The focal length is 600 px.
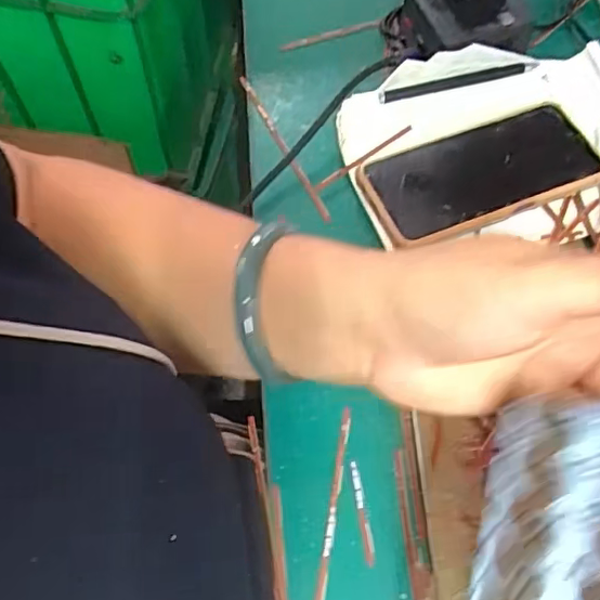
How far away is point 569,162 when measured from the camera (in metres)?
0.429

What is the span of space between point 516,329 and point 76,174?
0.690 feet

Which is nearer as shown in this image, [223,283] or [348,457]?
[223,283]

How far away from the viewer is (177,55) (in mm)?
956

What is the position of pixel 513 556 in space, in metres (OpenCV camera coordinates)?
(0.074, 0.089, 0.197)

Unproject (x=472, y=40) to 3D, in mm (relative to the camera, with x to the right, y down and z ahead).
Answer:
(125, -184, 459)

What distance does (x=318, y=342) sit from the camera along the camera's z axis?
242 mm

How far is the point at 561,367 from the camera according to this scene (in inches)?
9.21

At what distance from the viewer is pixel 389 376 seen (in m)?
0.233

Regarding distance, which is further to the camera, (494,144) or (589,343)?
(494,144)

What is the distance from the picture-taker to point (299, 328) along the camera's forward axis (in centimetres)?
24.3

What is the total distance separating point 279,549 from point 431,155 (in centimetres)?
28.8

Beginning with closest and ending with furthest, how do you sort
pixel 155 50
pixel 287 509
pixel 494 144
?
pixel 287 509, pixel 494 144, pixel 155 50

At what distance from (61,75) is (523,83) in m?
0.521

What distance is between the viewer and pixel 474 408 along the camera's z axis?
241 mm

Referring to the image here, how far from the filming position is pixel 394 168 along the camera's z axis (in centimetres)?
43.8

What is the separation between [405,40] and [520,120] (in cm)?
11.4

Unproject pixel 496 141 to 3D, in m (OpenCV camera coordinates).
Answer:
(0.140, -0.110, 0.441)

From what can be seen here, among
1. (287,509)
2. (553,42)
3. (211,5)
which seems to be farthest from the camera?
(211,5)

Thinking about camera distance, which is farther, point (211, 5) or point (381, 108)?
point (211, 5)

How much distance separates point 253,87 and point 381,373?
13.05 inches

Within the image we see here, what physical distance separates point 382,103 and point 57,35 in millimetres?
410

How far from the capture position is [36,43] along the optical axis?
27.75 inches
